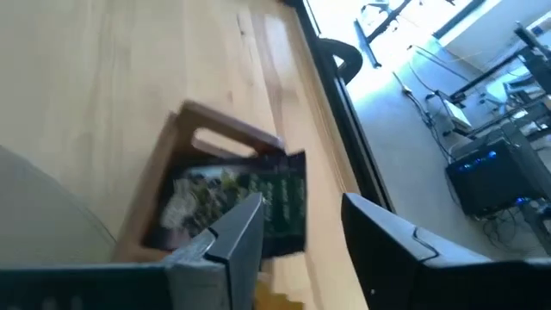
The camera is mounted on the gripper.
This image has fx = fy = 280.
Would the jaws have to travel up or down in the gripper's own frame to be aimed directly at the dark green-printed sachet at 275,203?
down
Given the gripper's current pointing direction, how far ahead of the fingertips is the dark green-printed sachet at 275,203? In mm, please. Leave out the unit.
44
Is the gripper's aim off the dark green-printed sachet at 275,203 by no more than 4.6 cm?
Yes.
